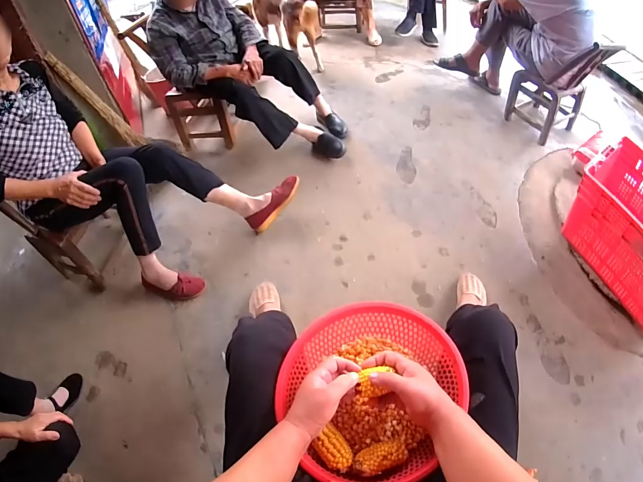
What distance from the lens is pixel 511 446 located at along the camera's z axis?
0.458m

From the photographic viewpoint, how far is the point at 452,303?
1087 millimetres

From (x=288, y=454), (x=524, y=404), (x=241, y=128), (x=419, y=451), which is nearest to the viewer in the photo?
(x=288, y=454)

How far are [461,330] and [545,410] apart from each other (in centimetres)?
70.4

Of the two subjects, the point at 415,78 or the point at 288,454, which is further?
the point at 415,78

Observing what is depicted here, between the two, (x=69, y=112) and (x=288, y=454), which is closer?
(x=288, y=454)

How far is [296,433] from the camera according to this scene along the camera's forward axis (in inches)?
17.54

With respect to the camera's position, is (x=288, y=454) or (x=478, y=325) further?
(x=478, y=325)

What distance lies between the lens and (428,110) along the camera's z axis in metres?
1.831

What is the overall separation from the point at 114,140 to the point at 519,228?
5.917 feet

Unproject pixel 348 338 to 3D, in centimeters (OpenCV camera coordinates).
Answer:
(5.1, 17.4, 65.0)

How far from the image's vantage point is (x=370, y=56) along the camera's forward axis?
2.325 metres

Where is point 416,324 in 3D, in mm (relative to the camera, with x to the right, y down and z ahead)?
(166, 142, 618)

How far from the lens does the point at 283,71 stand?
143.0 cm

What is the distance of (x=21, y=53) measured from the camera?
38.28 inches

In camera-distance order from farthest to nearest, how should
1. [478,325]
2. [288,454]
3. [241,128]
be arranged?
[241,128], [478,325], [288,454]

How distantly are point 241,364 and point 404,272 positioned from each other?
0.755 meters

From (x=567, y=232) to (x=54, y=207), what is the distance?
69.93 inches

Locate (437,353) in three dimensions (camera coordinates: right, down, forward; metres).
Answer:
(0.200, 0.187, 0.590)

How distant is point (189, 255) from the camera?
129.8cm

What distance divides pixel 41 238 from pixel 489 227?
1.671m

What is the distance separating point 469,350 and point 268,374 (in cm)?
32.9

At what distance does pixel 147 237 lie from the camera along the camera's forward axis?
104.9 cm
